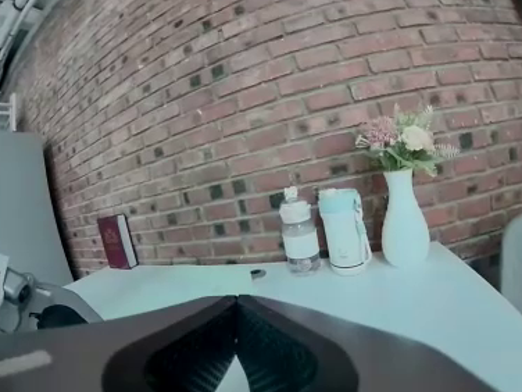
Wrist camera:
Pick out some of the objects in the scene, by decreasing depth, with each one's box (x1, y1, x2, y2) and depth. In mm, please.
1. dark red book: [97, 214, 137, 270]; 747 mm
2. clear plastic bottle: [279, 186, 321, 275]; 442 mm
3. white vase: [382, 170, 430, 267]; 342 mm
4. flower bouquet: [355, 106, 460, 267]; 302 mm

